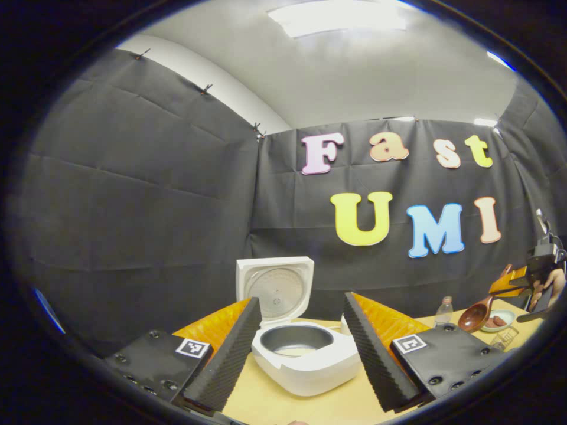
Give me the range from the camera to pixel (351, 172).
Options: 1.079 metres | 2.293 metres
1.079 metres
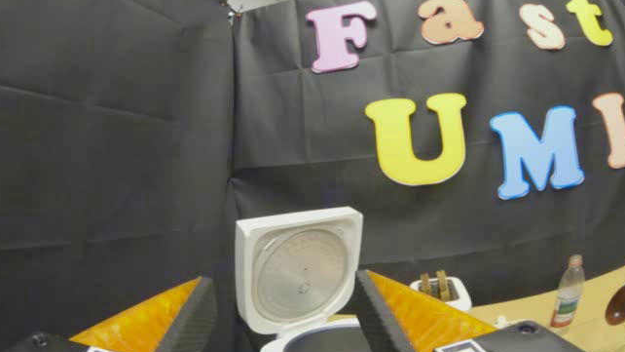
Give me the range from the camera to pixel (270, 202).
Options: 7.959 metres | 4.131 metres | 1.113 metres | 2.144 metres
1.113 metres
